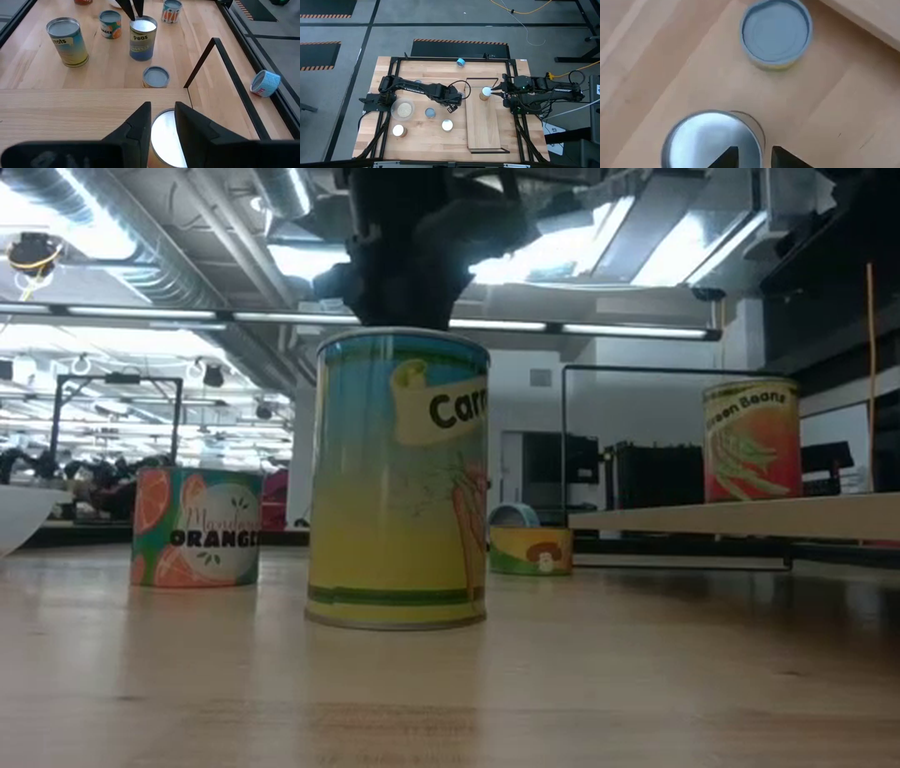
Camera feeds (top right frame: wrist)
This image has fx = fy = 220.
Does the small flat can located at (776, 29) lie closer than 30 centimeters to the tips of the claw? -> Yes
